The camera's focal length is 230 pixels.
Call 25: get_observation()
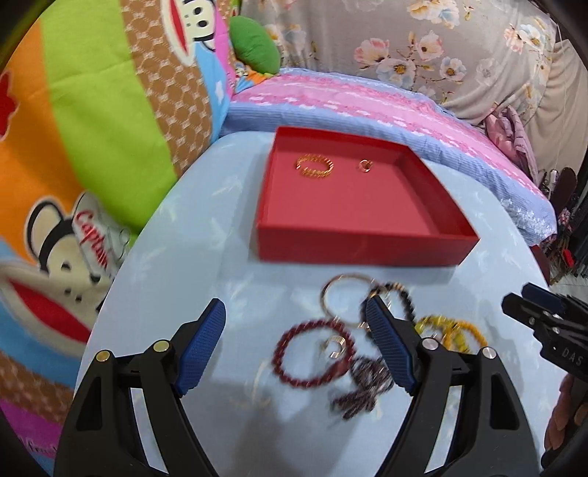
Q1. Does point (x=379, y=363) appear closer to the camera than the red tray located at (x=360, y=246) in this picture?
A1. Yep

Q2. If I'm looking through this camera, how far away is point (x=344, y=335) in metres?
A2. Approx. 0.171 metres

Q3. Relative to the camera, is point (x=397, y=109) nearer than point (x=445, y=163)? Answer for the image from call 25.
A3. Nope

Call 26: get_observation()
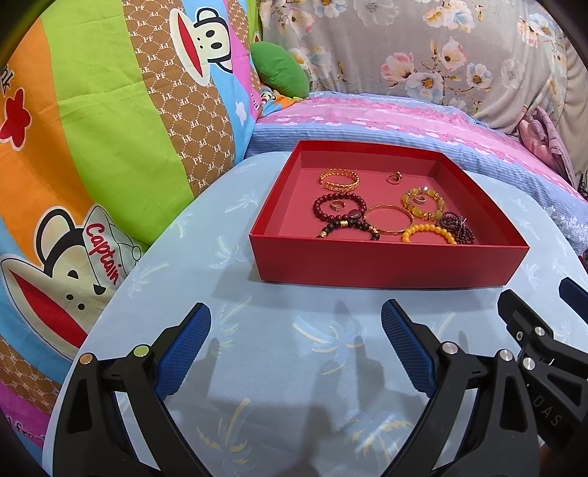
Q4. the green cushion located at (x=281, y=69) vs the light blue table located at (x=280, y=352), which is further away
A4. The green cushion

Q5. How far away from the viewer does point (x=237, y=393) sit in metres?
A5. Approx. 0.115 metres

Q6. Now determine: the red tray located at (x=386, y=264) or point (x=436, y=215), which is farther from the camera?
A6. Point (x=436, y=215)

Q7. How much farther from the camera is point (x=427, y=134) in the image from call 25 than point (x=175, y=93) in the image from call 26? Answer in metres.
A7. 0.232 metres

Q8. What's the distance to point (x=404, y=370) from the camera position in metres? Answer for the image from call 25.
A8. Approx. 0.063 metres

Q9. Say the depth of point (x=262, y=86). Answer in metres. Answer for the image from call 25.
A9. Approx. 0.621 metres

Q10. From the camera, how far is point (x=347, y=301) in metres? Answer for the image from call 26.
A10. Approx. 0.165 metres

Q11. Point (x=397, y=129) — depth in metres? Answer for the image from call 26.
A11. Approx. 0.460 metres

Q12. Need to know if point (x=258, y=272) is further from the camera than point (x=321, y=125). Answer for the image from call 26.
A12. Nope

